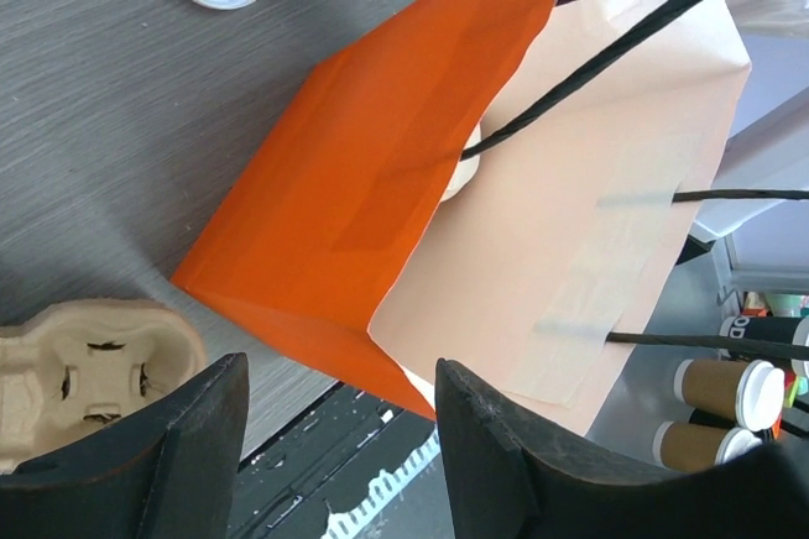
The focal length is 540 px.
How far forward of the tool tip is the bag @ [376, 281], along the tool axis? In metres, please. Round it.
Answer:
0.03 metres
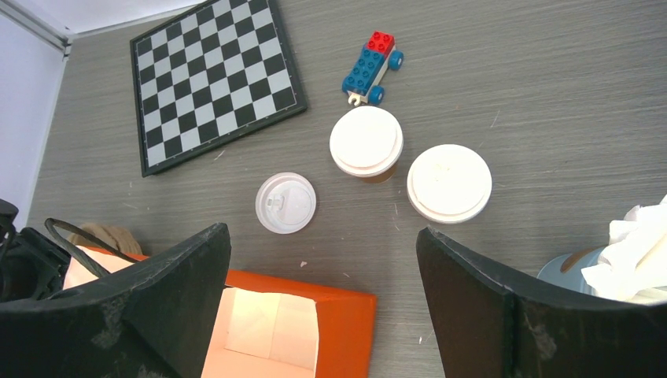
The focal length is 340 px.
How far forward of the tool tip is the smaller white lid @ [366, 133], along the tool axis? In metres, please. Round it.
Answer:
0.23 metres
